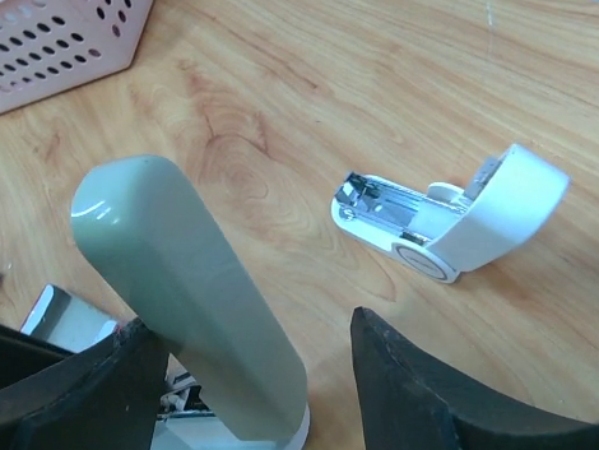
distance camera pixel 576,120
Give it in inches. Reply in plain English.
The depth of pixel 576,120 is 7.6 inches.
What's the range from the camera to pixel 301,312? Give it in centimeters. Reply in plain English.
From the lens, pixel 301,312 is about 20.7 centimeters away.
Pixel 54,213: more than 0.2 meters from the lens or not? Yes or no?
yes
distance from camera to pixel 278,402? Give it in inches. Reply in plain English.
The estimated depth of pixel 278,402 from the camera is 5.7 inches.
